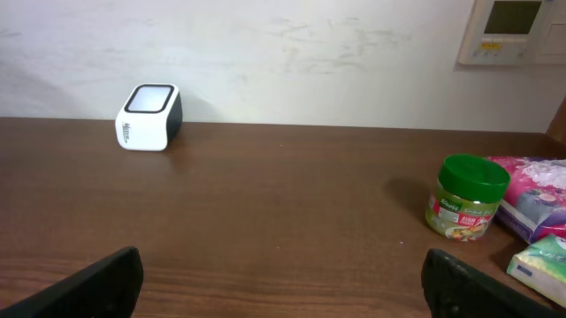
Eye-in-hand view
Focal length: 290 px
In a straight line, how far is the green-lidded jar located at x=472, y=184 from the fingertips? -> 28.2 centimetres
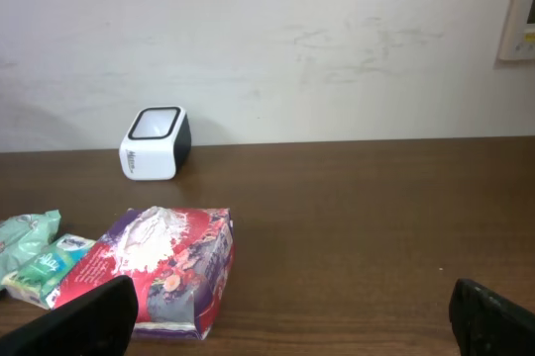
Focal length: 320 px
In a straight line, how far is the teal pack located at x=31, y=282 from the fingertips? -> 32.7 centimetres
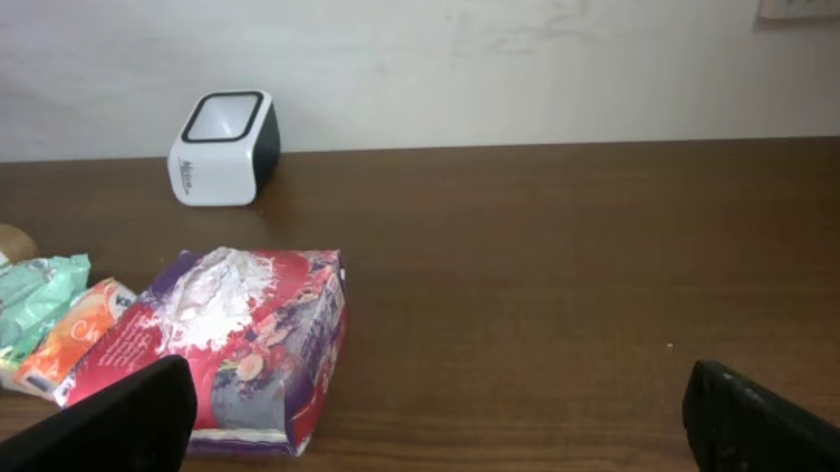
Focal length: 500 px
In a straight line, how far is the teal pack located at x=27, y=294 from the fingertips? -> 37.9 centimetres
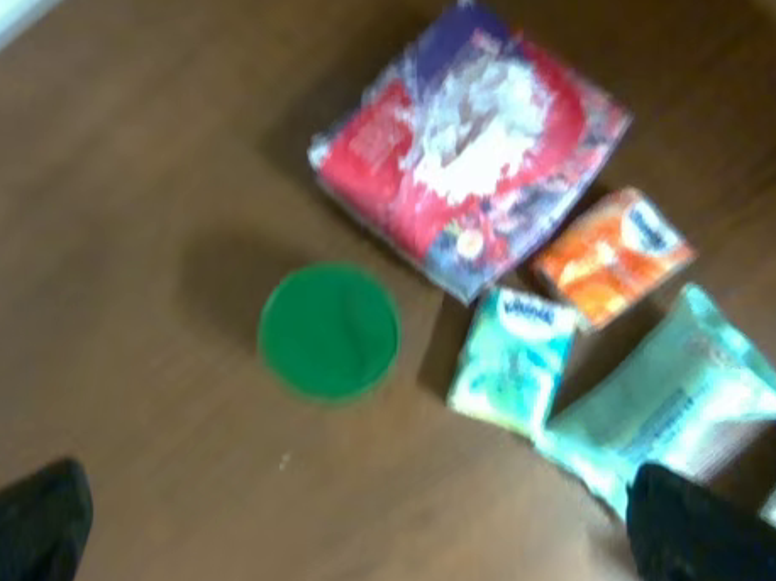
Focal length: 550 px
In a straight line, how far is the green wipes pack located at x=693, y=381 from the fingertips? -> 26.1 centimetres
